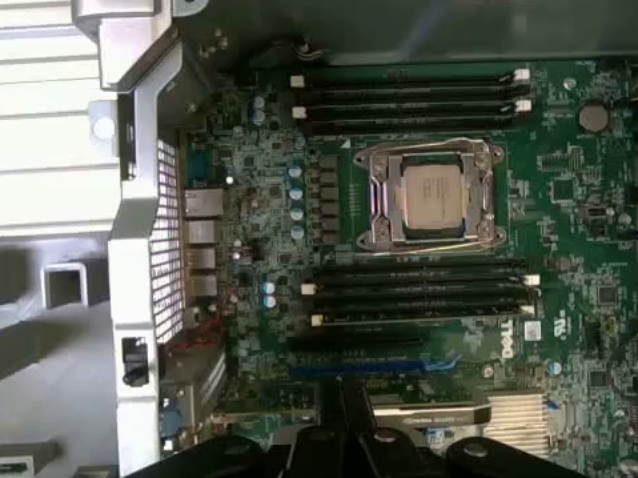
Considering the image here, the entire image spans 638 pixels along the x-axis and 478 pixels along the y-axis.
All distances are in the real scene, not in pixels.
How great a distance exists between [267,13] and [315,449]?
0.759 ft

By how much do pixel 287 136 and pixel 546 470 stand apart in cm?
29.1

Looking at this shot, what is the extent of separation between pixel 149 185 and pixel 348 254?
169 mm

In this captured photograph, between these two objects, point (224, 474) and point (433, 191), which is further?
point (433, 191)

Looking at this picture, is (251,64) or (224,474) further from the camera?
(251,64)

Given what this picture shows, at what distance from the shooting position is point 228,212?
35.6 cm

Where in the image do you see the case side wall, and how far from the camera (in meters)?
(135, 177), 0.221 meters

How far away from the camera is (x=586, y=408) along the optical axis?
36.6 centimetres

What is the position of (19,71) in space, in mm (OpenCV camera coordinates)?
(-219, -123, 371)

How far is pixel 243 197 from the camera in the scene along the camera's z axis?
356mm

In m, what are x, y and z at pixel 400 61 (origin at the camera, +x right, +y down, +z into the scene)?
(0.055, -0.120, 0.355)

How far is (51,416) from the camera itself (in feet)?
1.206

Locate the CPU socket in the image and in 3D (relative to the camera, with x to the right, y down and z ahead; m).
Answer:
[432, 195], at (0.075, -0.029, 0.353)

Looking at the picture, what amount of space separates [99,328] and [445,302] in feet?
0.800

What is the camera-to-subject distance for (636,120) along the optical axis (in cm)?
36.2

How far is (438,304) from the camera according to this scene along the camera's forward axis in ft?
1.181

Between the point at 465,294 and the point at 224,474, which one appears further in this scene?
the point at 465,294

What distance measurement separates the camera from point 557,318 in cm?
36.4

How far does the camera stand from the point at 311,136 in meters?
0.354
